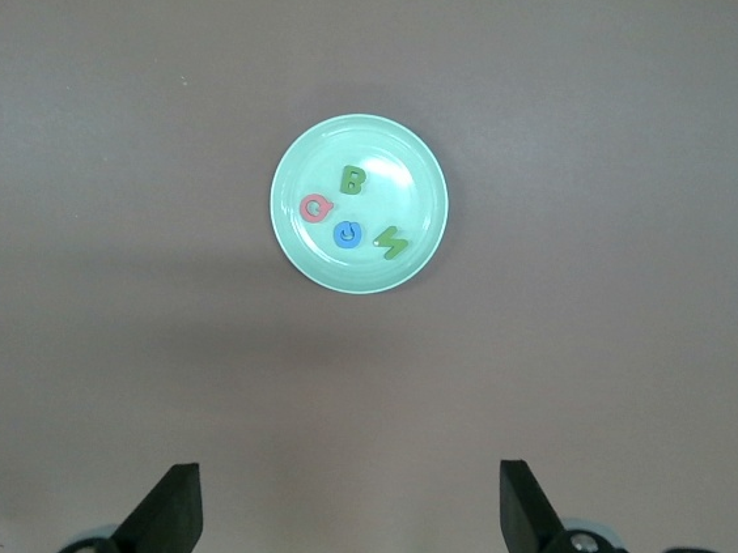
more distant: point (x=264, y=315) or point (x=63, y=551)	Point (x=264, y=315).
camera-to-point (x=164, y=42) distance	0.57 m.
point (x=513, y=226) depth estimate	0.58 m.
